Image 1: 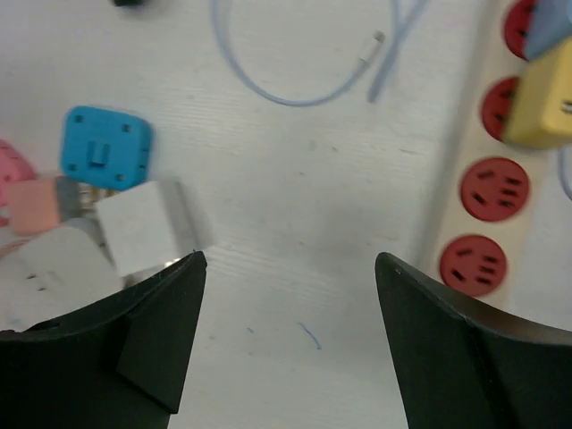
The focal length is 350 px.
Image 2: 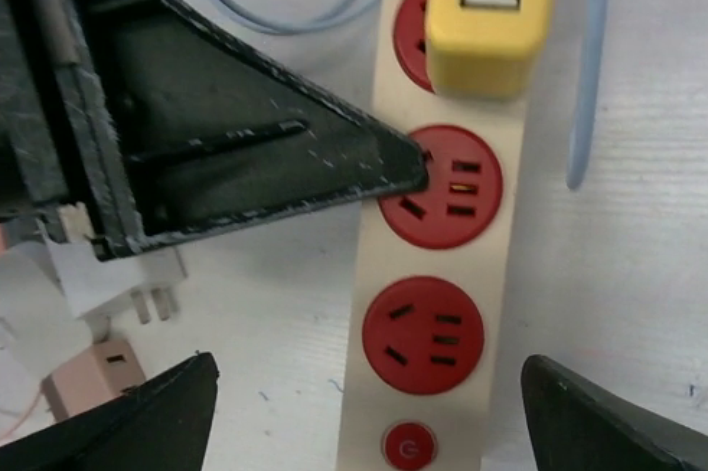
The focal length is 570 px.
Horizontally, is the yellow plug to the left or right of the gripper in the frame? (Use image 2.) right
